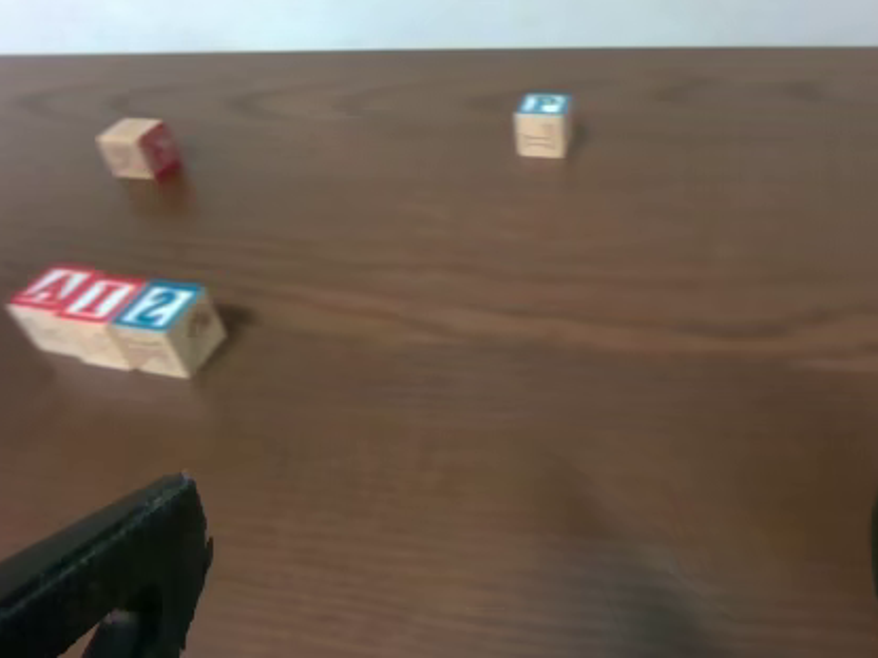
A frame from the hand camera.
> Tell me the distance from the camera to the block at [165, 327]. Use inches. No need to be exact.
around 11 in
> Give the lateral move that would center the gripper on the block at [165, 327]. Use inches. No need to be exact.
left by 6 in
